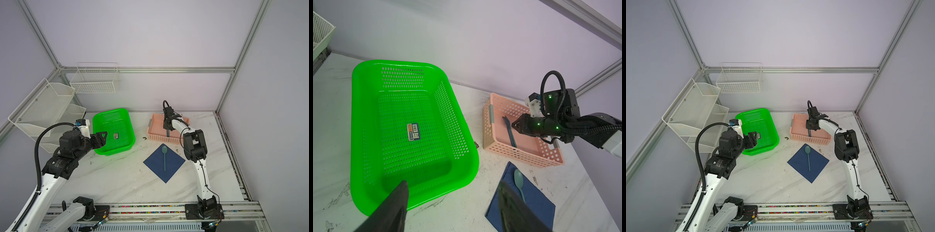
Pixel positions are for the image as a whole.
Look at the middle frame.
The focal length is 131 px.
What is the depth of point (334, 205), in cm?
26.8
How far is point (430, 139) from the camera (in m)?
0.412
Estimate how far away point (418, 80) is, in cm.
46.6
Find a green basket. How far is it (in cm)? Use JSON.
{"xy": [354, 100], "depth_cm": 29.5}
